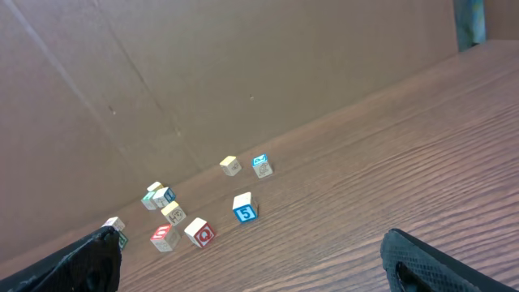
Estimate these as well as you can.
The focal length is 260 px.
- gripper to the pale cube at <165, 239>: go left or go right?
- left
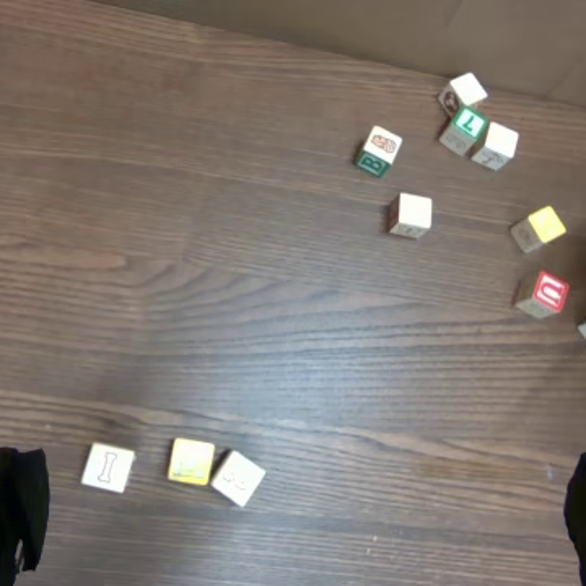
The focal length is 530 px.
- gripper to the plain pale cube at <241, 474>: go left or go right?
- left
